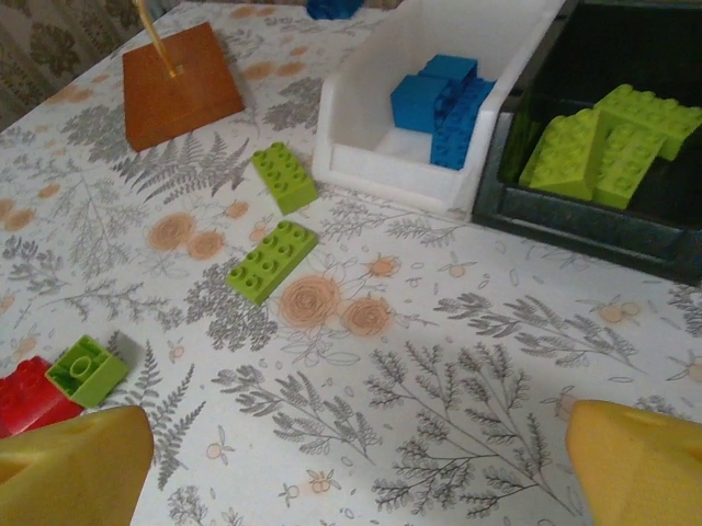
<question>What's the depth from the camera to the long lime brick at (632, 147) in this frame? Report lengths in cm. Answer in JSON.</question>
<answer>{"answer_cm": 27.8}</answer>
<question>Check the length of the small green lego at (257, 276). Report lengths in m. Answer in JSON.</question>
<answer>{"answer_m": 0.063}</answer>
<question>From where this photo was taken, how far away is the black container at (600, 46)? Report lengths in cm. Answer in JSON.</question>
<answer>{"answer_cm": 30.5}</answer>
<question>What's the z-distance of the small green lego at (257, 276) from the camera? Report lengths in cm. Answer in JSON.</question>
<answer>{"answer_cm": 29.1}</answer>
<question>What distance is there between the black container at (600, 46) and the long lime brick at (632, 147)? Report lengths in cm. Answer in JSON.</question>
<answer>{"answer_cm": 8.5}</answer>
